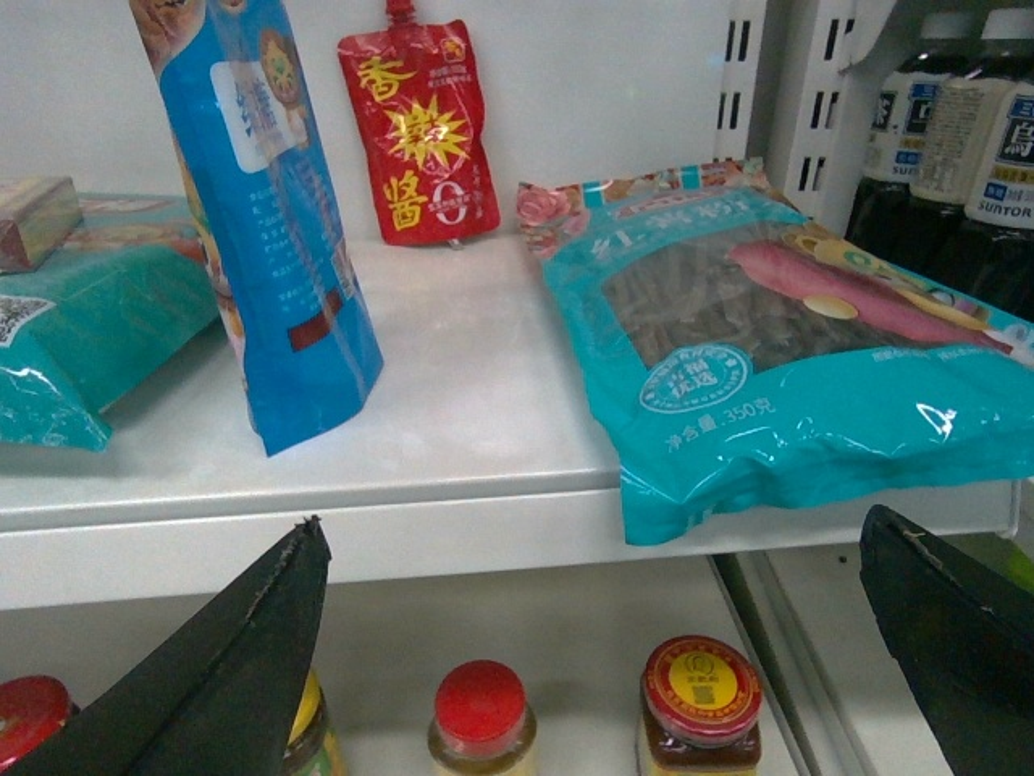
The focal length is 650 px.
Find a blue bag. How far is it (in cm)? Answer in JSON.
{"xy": [265, 210], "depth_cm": 22.1}
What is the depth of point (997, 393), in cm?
22.2
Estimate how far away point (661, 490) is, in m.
0.211
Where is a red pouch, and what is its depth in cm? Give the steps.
Pixel: (417, 138)
Endpoints: (360, 136), (484, 105)
Size in the image = sqrt((484 - 360)^2 + (136 - 105)^2) = 128 px
True size: about 9.4 cm
Distance = focal length * true size / size in the image = 650 * 9.4 / 128 = 47.7 cm
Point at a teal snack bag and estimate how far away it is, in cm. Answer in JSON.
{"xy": [776, 356], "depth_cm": 24.6}
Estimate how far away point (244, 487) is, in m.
0.243
